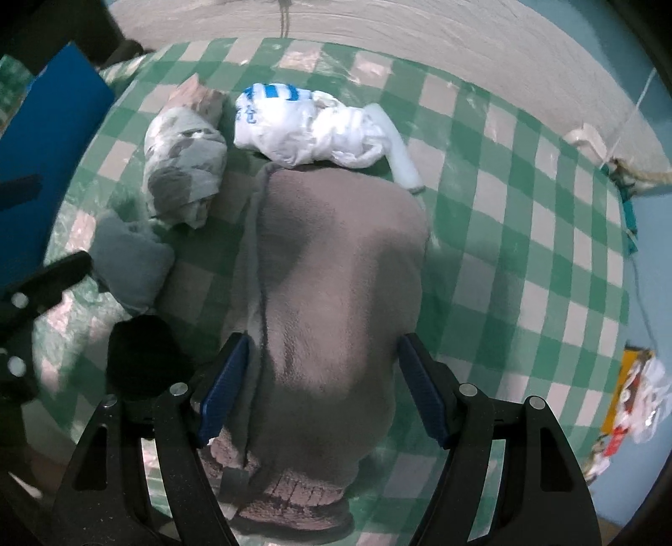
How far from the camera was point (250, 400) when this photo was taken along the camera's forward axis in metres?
0.097

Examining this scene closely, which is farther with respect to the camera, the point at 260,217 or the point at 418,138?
the point at 418,138

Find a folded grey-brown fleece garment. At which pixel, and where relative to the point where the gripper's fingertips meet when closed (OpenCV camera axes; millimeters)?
[336,286], offset (4, -30, -13)

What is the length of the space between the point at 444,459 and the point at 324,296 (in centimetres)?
14.4

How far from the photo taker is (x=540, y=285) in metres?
0.151

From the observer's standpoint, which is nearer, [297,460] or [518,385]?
[297,460]

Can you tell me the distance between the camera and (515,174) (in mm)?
160

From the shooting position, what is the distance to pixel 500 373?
5.61 inches

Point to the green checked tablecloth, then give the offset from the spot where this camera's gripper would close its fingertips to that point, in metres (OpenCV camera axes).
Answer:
(525,235), offset (0.155, -0.065, 0.027)

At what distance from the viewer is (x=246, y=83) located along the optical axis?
166 millimetres

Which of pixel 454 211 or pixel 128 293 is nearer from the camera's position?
pixel 128 293

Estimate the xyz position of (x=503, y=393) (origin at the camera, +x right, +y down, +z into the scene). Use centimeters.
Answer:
(12.8, 8.8, 13.9)

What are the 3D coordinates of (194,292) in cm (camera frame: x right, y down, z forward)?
(-8.3, 1.3, 15.0)

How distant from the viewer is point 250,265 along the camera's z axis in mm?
122

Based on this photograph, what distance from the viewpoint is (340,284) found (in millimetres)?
117

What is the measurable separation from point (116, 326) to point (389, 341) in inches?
6.05

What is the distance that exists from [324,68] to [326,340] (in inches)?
7.87

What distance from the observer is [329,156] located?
0.139 metres

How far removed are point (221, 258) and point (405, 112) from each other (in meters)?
0.169
